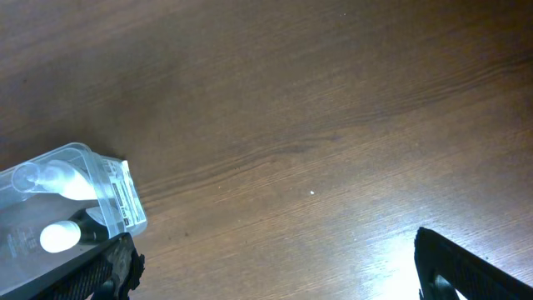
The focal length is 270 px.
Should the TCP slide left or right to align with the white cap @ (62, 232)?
Left.
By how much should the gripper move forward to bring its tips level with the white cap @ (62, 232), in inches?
5.8 in.
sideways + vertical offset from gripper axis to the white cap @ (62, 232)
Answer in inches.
Left: 8.5 in and down: 5.0 in.
